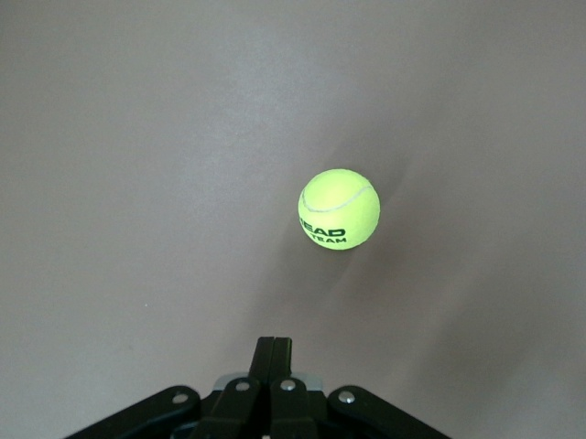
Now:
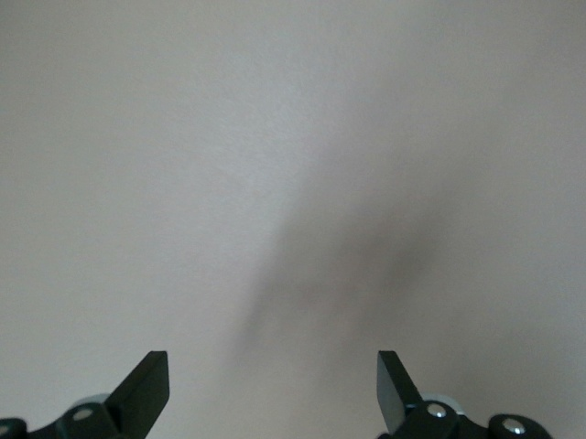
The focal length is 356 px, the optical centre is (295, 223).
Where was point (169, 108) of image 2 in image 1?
out of view
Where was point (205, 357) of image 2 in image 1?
[266, 222]
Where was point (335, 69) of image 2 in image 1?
out of view
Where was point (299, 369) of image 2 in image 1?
hidden
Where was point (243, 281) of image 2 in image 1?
[306, 147]
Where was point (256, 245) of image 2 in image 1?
[321, 112]
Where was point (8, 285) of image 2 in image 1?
[74, 147]
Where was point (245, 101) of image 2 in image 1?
out of view
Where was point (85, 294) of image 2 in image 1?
[150, 157]
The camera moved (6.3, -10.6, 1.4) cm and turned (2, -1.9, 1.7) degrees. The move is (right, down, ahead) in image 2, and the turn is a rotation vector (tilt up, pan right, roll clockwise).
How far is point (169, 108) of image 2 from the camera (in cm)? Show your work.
Same point in image 1: out of view, so can't triangulate
Depth: about 28.9 cm
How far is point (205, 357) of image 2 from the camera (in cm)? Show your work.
Same point in image 1: (266, 222)
Lens distortion: small
With the camera's turn undone = (266, 222) rotated by (-2, 1.9, -1.7) degrees = (278, 235)
Parallax in y = 235 - 357 = -122 px
Pixels from centre = 235 - 223 = 12 px
Depth = (focal length * move down - pixels from centre * move ahead) / parallax = (356 * (-10.6) - 12 * 1.4) / (-122) = (-3773.6 - 16.8) / (-122) = -3790.4 / (-122) = 31.1 cm
